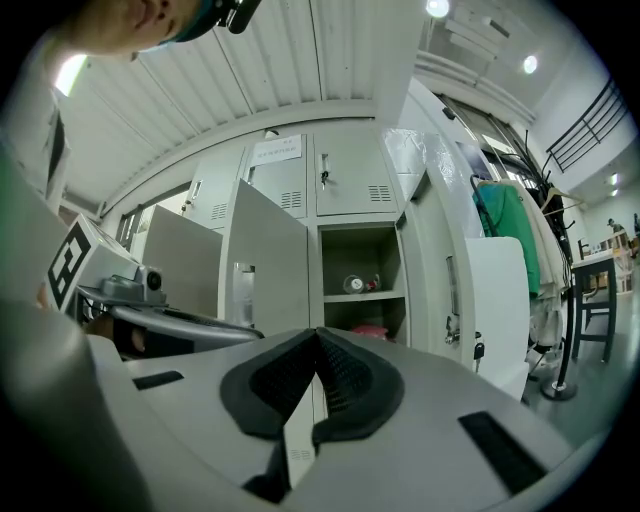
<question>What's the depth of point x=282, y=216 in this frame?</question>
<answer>Around 33.8 cm.</answer>
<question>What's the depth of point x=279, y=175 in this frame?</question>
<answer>Around 51.6 cm.</answer>
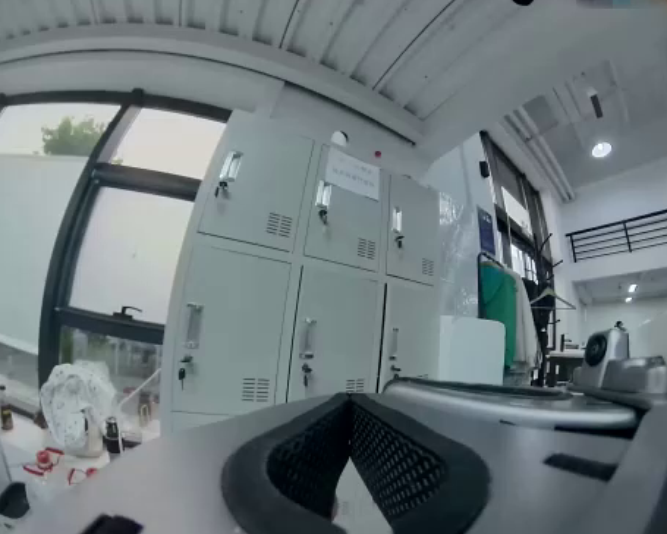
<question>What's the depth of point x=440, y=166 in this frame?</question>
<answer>Around 181.0 cm.</answer>
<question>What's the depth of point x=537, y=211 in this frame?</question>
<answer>Around 397.3 cm.</answer>
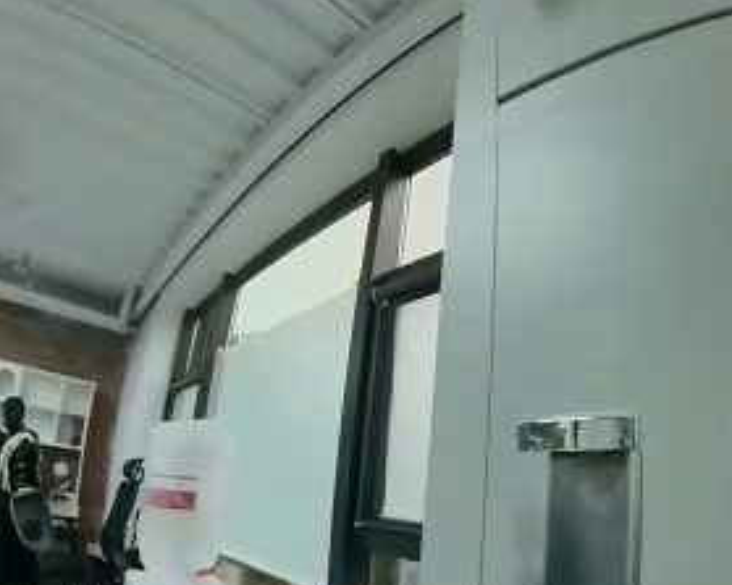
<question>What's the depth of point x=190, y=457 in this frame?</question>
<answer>Around 115.4 cm.</answer>
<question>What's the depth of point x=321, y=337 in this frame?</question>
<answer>Around 177.7 cm.</answer>
